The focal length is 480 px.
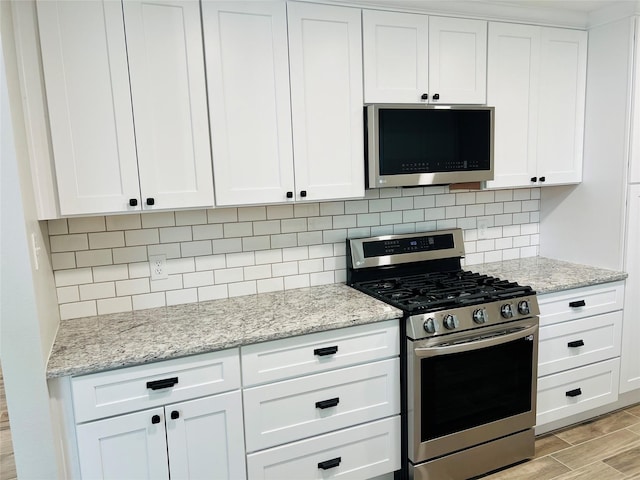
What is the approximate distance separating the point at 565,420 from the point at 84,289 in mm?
2791

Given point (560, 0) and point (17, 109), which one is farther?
point (560, 0)

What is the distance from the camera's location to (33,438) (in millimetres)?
1687

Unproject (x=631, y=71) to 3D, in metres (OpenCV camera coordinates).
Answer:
(1.75, -0.95, 2.70)

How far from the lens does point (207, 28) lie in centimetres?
208

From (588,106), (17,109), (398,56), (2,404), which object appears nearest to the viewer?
(17,109)

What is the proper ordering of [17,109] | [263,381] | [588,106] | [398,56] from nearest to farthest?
[17,109]
[263,381]
[398,56]
[588,106]

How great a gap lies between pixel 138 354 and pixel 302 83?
1.39 m

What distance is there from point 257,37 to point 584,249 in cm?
237

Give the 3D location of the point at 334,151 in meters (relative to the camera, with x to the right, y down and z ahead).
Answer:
(0.07, -0.44, 2.38)

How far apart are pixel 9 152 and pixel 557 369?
2827 millimetres

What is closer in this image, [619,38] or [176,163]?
[176,163]

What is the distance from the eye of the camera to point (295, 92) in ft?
7.43

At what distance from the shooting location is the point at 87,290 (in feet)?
7.53

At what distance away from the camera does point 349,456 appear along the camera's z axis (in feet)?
7.34

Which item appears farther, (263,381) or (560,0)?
(560,0)

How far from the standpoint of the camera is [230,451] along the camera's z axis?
6.62 ft

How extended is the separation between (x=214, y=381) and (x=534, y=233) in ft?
8.11

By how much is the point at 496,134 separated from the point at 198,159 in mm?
1683

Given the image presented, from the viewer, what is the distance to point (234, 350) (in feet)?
6.48

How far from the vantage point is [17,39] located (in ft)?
5.93

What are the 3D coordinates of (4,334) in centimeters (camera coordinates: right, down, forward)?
(-106, 32, 161)

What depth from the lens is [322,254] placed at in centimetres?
274
